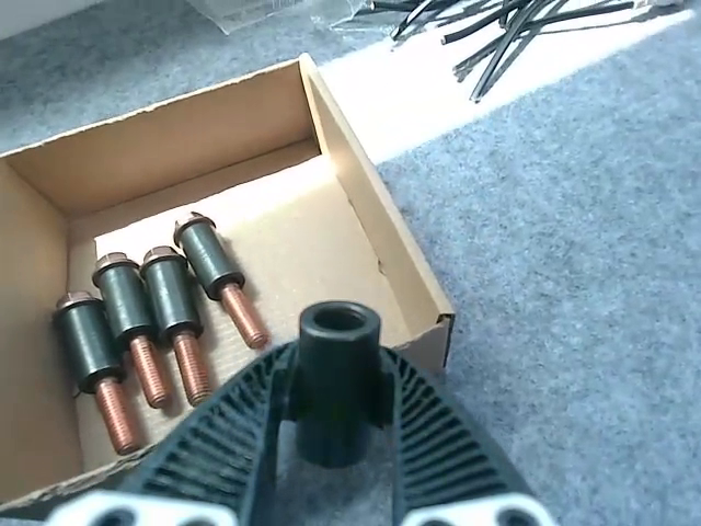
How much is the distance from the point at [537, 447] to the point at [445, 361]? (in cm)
4.5 centimetres
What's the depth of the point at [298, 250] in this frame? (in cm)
23.9 centimetres
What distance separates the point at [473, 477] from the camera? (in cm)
8.4 centimetres
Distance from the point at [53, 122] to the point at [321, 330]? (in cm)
29.2 centimetres
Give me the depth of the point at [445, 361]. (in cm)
19.3 centimetres
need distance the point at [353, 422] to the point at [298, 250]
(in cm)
13.4 centimetres
